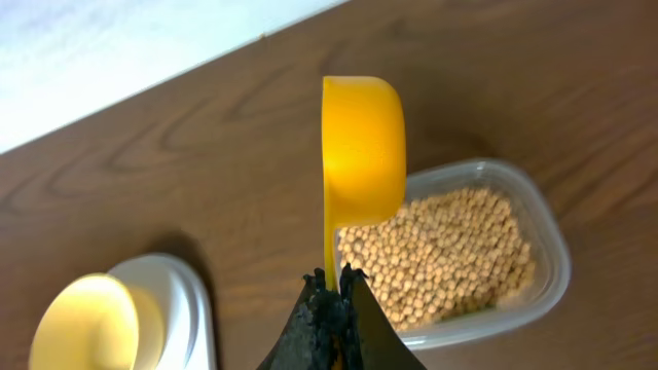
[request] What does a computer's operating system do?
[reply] It manages the computer's hardware and lets other programs run on it.
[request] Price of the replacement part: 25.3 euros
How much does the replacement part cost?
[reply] 25.3 euros
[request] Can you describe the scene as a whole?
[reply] A black gripper at the bottom of the view holds a yellow scoop upright over a brown wooden table. Behind it to the right is a clear container of small tan pieces that look like beans or nuts. At the lower left, a yellow bowl sits on a pale, rounded object.
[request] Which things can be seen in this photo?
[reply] There is a yellow scoop, a black gripper, a clear container of tan beans or nuts, and a yellow bowl on a pale object.
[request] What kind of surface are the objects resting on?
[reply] They are resting on a brown wooden surface with visible grain.
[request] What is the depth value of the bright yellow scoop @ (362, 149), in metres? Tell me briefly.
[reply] 0.096 meters or so.
